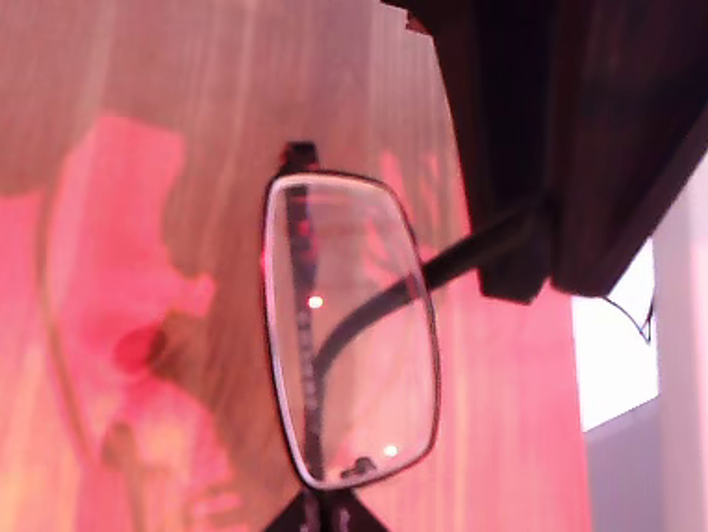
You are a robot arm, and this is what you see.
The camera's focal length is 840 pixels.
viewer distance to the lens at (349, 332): 13.5 cm
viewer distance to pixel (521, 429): 27.3 cm
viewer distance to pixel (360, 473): 13.2 cm
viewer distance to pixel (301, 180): 14.0 cm
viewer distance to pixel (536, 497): 26.4 cm
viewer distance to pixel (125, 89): 25.7 cm
